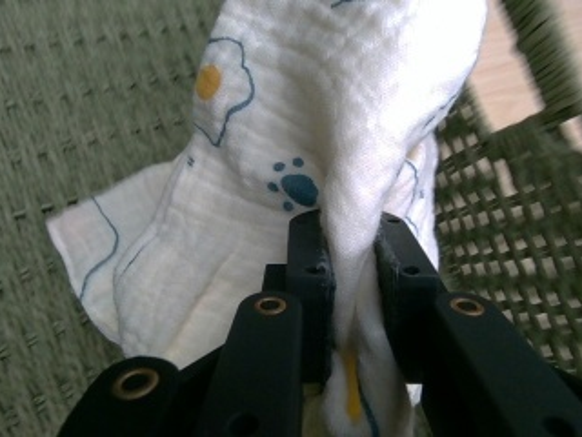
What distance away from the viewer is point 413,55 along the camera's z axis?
0.300 ft

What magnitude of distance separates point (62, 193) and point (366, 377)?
0.533ft

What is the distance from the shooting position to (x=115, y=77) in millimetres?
201

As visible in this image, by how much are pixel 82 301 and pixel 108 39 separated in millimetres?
130

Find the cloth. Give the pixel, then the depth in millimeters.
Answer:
(324, 137), 102 millimeters

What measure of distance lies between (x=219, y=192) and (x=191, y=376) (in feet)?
0.304

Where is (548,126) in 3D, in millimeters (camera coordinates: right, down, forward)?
(106, -38, 156)

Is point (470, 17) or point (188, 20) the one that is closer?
point (470, 17)

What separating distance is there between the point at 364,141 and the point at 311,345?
0.047 meters

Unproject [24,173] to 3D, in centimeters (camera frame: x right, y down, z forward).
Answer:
(-11.8, -2.0, 18.0)

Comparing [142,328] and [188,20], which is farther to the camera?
[188,20]

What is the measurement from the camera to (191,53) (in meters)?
0.216

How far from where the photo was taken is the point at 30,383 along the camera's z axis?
0.545ft

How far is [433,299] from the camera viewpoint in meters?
0.076

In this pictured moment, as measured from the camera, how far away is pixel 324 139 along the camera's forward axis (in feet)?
0.336

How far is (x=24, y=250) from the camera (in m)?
0.175

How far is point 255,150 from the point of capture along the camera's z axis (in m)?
0.128

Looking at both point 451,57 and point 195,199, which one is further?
point 195,199
